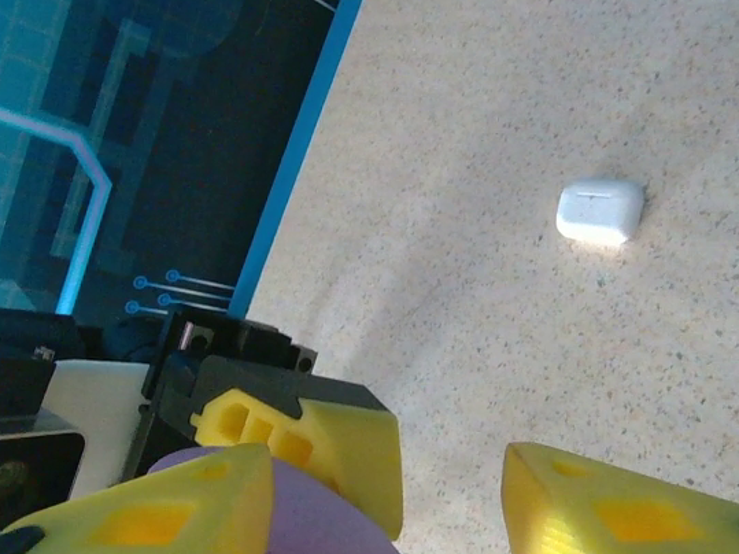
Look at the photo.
<question>How far apart are point (479,17) and point (165,17) in real space, point to point?</question>
<answer>38.1 centimetres</answer>
<question>Along the viewing direction, how far away is point (479,17)?</question>
<answer>52.7 centimetres</answer>
<question>Estimate how far from the lens point (734,10) is.</question>
<answer>34.8 centimetres</answer>
<question>how far away is point (682,290) from the camera in this shot</question>
<answer>33.9 centimetres</answer>
<question>Camera-to-point (165,17) range?</question>
<answer>64.6 centimetres</answer>
